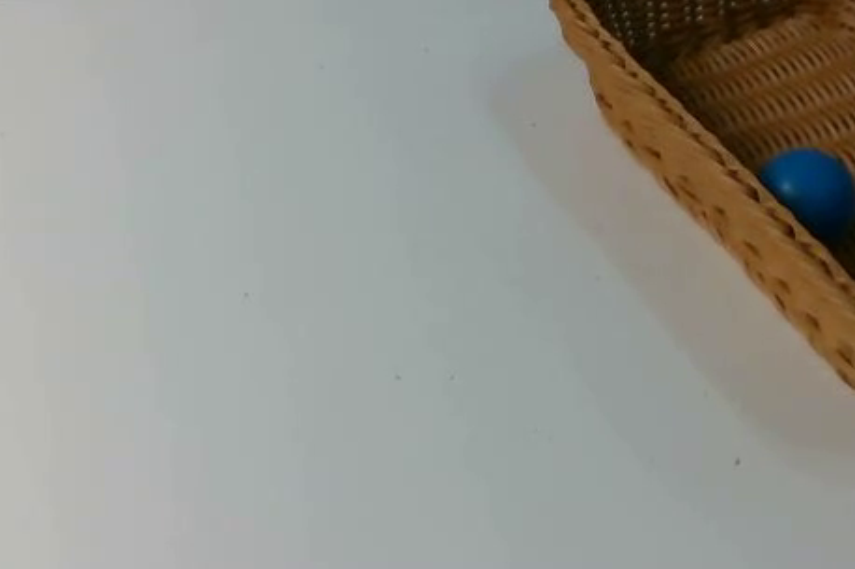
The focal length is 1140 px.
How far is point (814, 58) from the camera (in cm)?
60.5
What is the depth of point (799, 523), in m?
0.433
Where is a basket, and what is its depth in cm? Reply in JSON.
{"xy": [686, 144], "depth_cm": 50.5}
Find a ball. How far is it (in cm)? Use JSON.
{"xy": [811, 191], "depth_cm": 51.3}
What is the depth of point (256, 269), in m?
0.542
